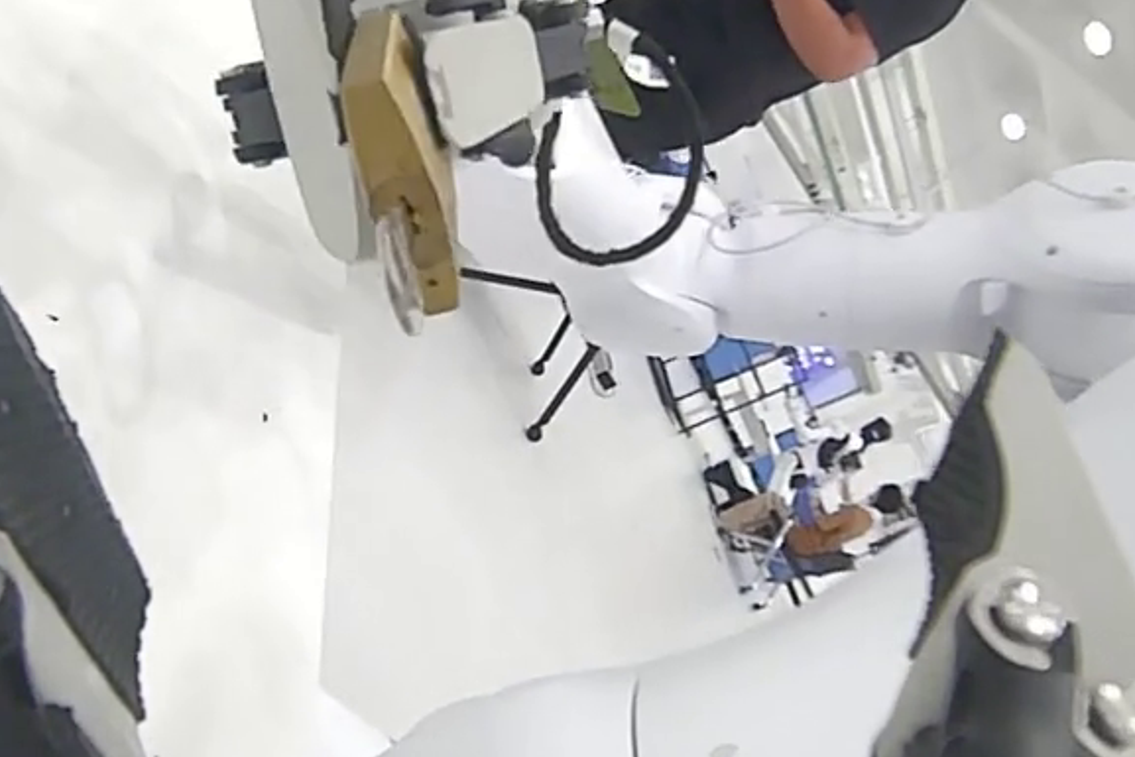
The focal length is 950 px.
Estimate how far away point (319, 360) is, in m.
0.488
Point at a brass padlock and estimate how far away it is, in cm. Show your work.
Pixel: (384, 130)
Edges: (367, 23), (448, 311)
Apparent size = √((448 - 367)² + (311 - 23)²) = 299 px
Physical size ≈ 5.1 cm
Distance = focal length · physical size / apparent size = 950 · 5.1 / 299 = 16.2 cm
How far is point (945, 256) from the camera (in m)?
0.571
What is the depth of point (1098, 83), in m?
4.932
